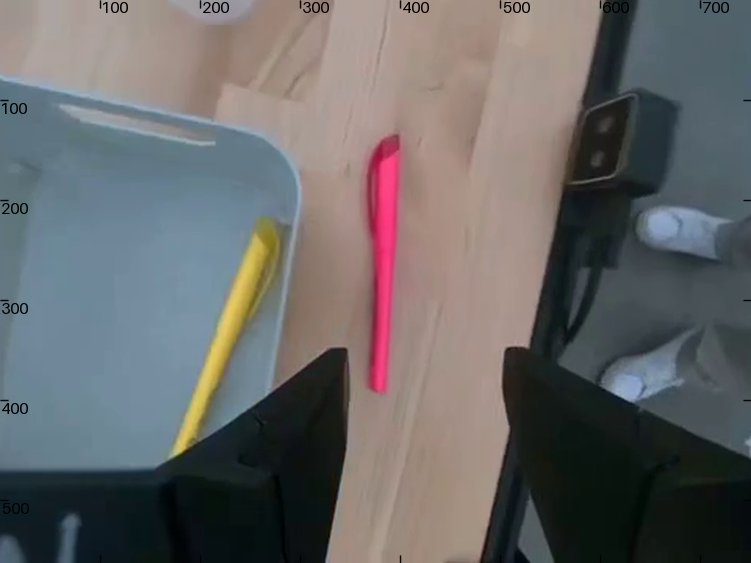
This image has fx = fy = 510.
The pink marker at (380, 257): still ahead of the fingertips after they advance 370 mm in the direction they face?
No.
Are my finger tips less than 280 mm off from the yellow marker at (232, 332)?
Yes.
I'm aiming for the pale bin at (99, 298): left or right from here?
left
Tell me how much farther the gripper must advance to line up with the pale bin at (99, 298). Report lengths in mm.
141
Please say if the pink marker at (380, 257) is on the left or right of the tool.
left
